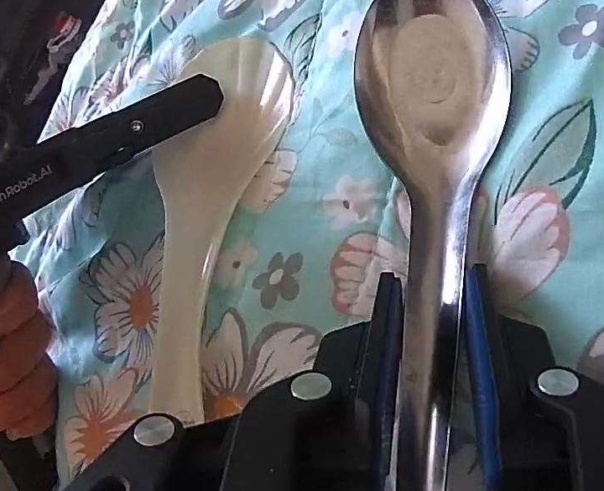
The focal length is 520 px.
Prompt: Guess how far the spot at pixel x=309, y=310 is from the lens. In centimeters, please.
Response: 14.7

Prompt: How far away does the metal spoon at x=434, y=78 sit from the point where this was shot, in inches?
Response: 4.9

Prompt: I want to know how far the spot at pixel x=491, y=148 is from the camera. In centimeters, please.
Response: 11.8

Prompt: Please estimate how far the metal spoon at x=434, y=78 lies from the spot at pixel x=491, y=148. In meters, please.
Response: 0.024

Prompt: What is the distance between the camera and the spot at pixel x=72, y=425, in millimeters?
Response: 208

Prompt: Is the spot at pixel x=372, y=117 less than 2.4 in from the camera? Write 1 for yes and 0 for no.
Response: 0

